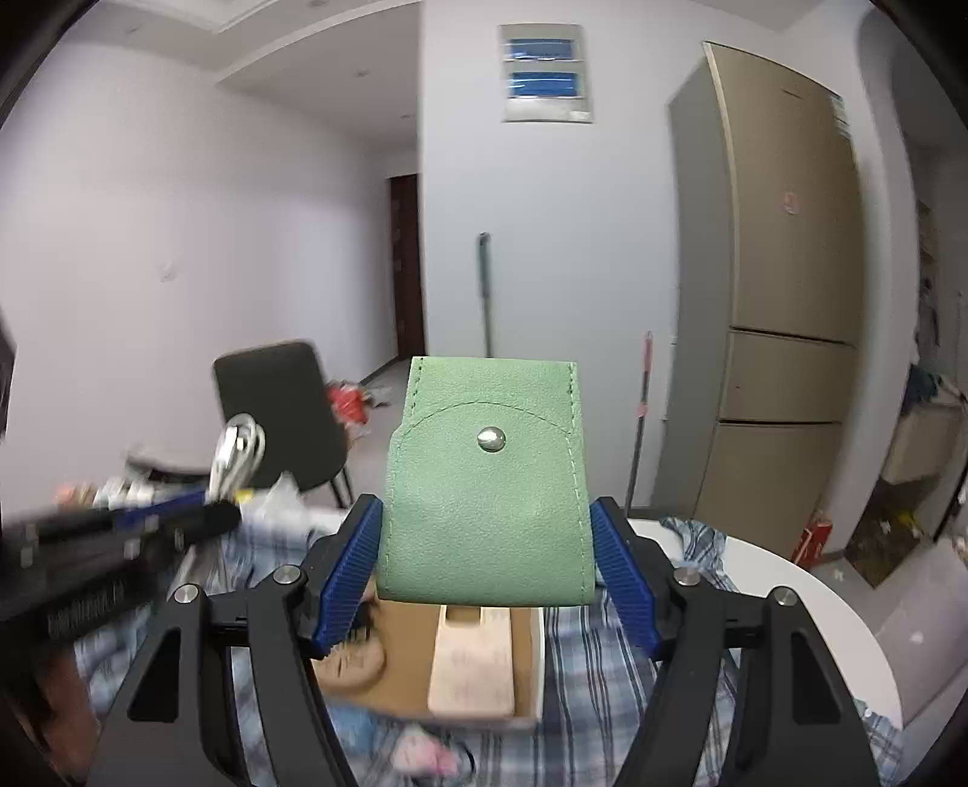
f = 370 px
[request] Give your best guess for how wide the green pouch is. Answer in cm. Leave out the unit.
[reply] 6.8
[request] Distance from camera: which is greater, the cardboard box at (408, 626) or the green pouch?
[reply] cardboard box
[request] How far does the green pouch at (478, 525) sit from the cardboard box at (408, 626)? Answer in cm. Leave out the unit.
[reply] 30.4
